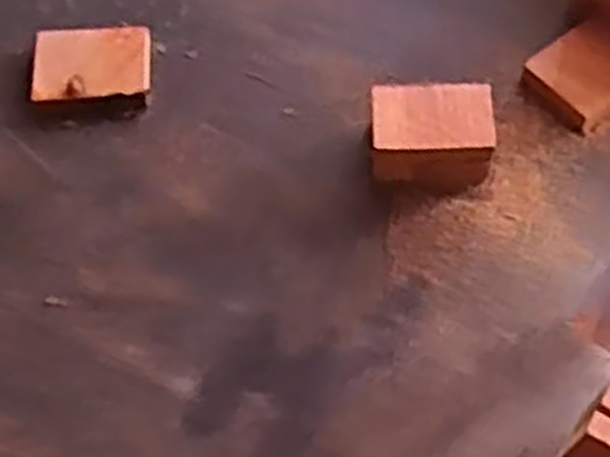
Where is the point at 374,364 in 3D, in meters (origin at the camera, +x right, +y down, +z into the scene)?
(0.030, 0.058, 0.414)

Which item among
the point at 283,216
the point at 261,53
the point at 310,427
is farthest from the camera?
the point at 261,53

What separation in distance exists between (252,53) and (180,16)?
0.047 m

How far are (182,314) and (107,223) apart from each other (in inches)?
2.28

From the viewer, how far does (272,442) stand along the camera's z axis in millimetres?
399

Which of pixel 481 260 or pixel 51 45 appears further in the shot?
pixel 51 45

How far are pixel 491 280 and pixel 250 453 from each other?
130mm

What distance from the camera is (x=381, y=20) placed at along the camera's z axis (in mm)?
506

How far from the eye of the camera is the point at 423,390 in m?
0.408

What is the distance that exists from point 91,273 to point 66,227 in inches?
1.02

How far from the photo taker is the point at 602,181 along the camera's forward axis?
17.93 inches

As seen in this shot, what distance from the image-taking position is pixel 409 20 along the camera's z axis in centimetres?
50.6

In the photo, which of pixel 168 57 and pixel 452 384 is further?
pixel 168 57

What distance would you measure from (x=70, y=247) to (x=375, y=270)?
0.138m

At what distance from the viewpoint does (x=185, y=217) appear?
17.67 inches

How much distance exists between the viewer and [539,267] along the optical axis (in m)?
0.434

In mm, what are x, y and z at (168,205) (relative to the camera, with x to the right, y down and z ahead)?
(-63, -10, 453)

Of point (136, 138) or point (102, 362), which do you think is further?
point (136, 138)

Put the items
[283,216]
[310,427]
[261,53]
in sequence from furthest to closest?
[261,53] → [283,216] → [310,427]

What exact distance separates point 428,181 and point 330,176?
0.046m

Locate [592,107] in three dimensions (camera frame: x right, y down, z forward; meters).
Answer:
(0.139, -0.059, 0.467)

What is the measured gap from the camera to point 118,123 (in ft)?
1.563

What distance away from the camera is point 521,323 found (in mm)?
421
